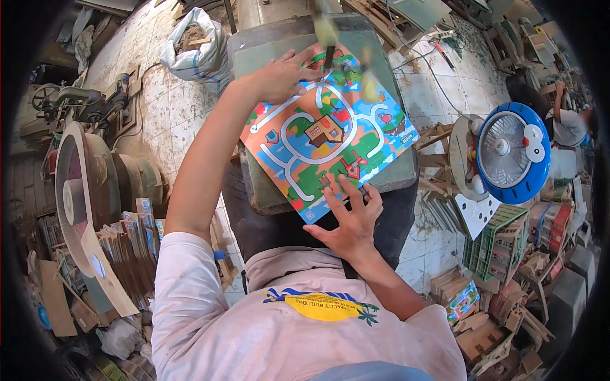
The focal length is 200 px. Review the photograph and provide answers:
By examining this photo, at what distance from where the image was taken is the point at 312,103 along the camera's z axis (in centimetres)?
35.3

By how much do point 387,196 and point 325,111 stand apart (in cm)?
24.1

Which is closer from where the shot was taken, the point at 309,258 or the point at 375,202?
the point at 375,202

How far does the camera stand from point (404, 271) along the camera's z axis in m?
1.097

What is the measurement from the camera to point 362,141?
1.179 ft

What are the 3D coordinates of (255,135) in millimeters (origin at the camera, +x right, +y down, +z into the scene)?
(-103, -114, 364)

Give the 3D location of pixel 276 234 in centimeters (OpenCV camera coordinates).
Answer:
(-7.9, 10.3, 48.5)

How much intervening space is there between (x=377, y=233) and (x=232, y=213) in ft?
1.296

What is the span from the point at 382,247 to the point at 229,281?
898 mm

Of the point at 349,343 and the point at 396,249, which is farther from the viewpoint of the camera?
the point at 396,249

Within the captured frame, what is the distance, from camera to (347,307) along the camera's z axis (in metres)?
0.269

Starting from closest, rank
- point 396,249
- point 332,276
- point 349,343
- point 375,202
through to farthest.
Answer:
point 349,343 < point 375,202 < point 332,276 < point 396,249

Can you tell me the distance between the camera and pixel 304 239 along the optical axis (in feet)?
1.553

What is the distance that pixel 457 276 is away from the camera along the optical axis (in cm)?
99.3

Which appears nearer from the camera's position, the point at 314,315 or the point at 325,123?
the point at 314,315

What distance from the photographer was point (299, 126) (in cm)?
36.0

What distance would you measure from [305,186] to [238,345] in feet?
0.954

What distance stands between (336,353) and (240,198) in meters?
0.450

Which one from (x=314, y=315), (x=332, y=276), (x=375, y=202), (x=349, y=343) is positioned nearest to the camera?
(x=349, y=343)

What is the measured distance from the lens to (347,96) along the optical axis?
1.145ft

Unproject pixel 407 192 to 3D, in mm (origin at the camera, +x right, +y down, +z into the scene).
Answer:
(244, -3, 438)

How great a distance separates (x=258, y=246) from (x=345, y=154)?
1.036 feet

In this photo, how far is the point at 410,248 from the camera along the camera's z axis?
1079 millimetres
